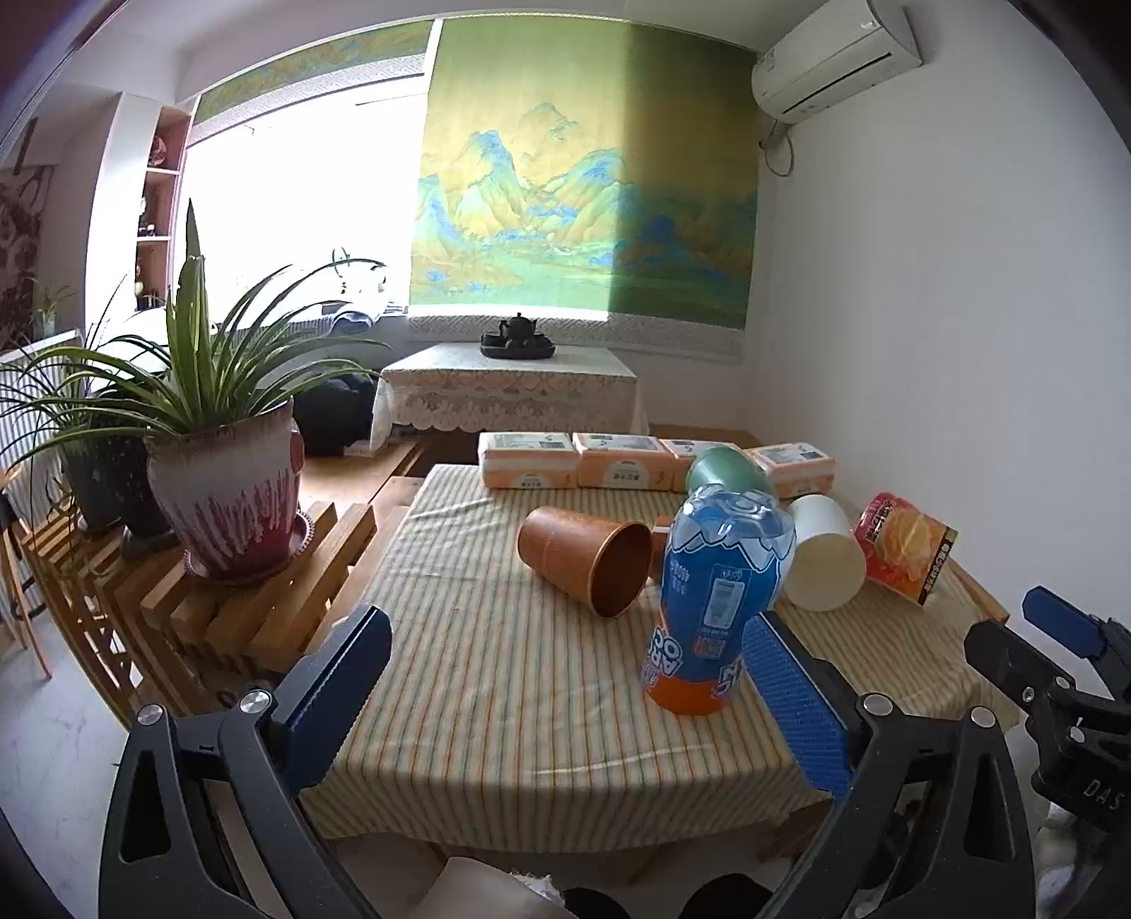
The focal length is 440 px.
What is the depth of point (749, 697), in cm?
23.6
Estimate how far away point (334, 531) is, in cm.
41.9
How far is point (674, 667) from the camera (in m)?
0.22
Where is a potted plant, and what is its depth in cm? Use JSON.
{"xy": [206, 396], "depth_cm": 25.9}
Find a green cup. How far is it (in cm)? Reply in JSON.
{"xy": [728, 467], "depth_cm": 41.3}
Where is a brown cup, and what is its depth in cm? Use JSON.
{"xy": [591, 556], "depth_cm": 27.7}
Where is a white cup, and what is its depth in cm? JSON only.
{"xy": [830, 566], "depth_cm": 29.7}
